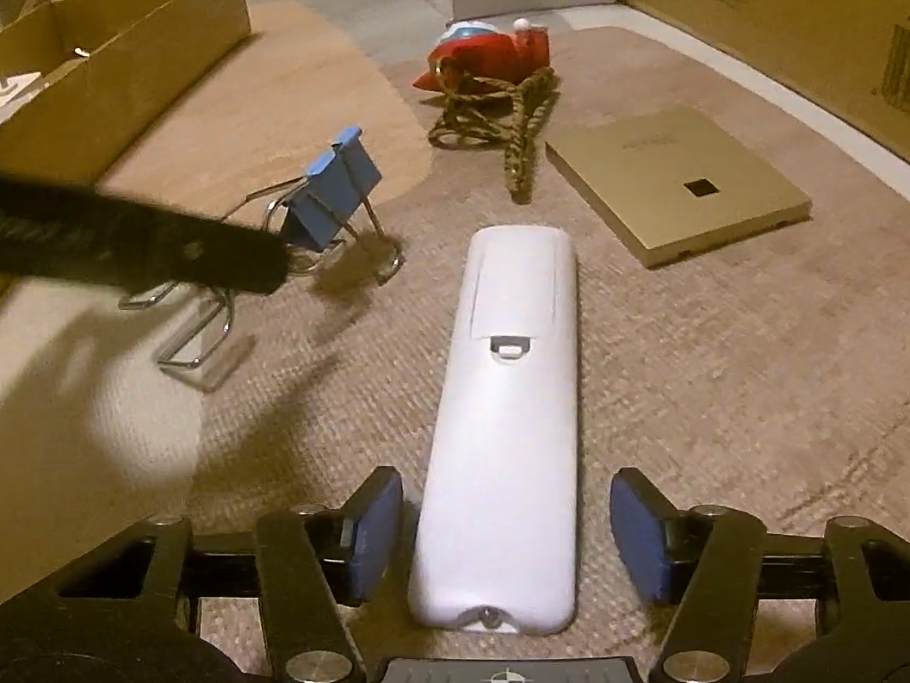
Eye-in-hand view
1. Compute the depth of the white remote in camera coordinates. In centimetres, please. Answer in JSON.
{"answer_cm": 15.8}
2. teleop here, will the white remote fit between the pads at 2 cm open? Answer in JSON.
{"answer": false}
